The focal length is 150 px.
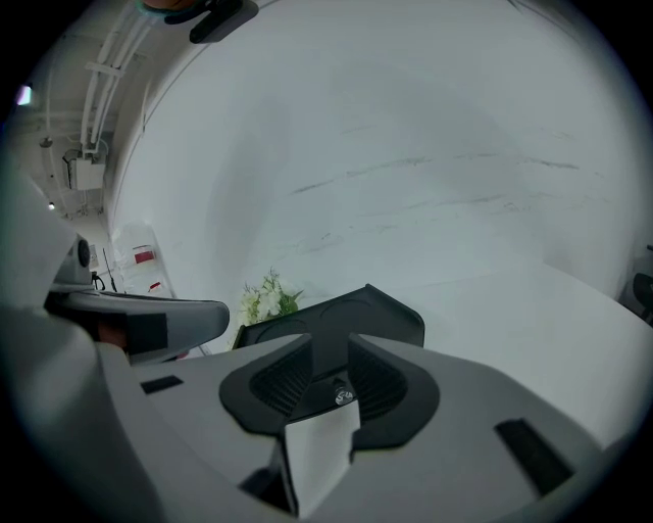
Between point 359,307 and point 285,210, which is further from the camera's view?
point 285,210

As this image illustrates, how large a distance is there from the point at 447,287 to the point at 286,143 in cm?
56.6

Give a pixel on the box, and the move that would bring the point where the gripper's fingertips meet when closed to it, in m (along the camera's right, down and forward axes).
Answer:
(336, 317), offset (0.019, 0.036, 0.122)

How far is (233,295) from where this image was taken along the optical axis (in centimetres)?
56.1

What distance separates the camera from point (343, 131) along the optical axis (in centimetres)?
30.7

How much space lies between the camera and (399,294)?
382mm

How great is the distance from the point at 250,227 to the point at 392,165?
0.428m

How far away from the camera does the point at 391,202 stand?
33.0 centimetres

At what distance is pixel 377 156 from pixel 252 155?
35.0 centimetres

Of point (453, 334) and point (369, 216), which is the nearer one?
point (453, 334)

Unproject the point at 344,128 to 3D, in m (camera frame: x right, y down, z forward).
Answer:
(0.038, -0.314, 0.304)

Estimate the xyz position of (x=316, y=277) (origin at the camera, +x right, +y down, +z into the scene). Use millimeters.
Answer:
(-33, 51, 433)

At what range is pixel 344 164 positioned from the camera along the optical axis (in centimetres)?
33.2

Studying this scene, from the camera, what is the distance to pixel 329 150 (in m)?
0.330

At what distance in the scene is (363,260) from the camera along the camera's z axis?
1.265ft

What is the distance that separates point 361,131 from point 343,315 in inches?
15.60

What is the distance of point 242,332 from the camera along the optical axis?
214 millimetres

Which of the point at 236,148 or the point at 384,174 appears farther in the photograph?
the point at 236,148
